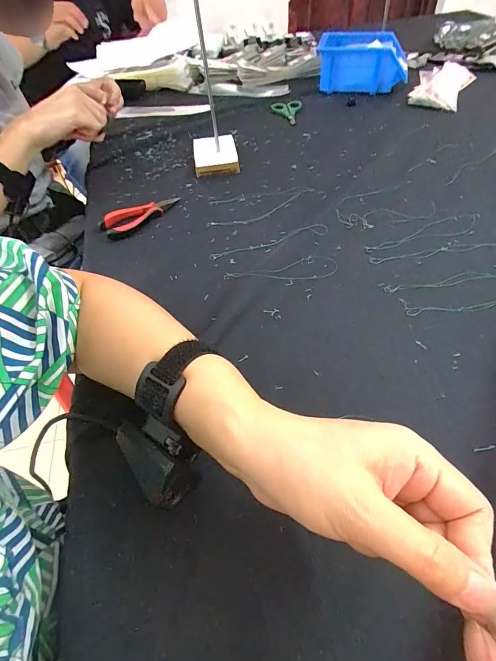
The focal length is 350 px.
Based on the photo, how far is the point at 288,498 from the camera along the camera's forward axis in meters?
0.163

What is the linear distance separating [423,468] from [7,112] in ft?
2.517

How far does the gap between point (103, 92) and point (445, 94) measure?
2.075 ft

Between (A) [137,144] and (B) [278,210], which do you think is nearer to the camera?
(B) [278,210]

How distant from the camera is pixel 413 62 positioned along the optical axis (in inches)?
31.73

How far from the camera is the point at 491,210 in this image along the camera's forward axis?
17.80 inches

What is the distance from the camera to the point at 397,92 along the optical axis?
2.324ft

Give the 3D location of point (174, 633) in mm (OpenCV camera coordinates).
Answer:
(-62, 256, 293)

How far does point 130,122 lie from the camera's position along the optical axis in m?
0.732

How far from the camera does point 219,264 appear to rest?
1.385ft

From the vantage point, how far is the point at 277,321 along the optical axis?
14.22 inches

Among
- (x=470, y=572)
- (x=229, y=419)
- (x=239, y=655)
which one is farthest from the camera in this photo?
(x=239, y=655)

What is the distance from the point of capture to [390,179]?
0.508 m

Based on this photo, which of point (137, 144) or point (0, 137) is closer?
point (0, 137)

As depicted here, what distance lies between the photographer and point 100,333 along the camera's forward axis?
26.1 centimetres

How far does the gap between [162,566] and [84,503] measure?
8.9cm

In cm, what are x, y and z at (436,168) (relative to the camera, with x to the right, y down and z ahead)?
(28.5, -24.6, 52.7)

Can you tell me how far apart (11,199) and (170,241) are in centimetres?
22.5

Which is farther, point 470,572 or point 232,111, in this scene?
point 232,111

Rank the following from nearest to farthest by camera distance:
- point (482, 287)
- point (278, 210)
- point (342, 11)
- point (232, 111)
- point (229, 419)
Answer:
point (229, 419), point (482, 287), point (278, 210), point (232, 111), point (342, 11)

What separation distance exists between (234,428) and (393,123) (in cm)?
68.3

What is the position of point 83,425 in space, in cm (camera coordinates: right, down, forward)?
(-14.1, 8.1, 29.7)

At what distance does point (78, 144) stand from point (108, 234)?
0.767 m
